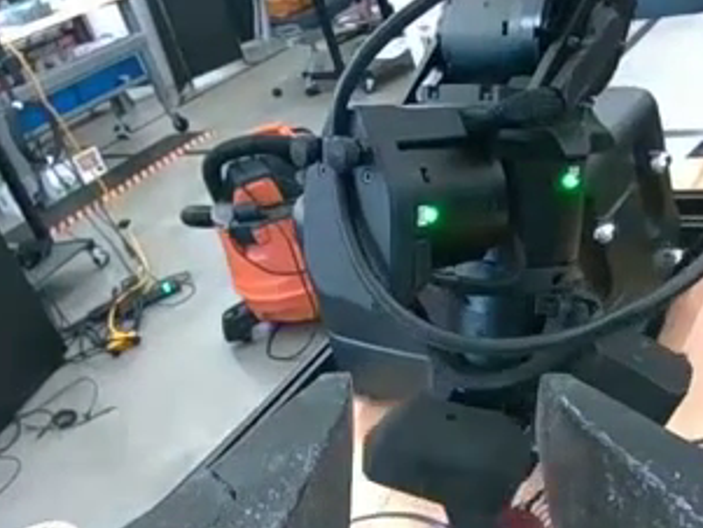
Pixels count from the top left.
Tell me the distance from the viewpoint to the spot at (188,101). 5.59 m.
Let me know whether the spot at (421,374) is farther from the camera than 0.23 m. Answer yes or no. Yes.
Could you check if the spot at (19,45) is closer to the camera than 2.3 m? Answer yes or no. No.
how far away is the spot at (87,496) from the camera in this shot 2.03 m.
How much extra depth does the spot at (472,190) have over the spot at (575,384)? 0.20 m.
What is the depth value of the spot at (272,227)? 2.23 m.
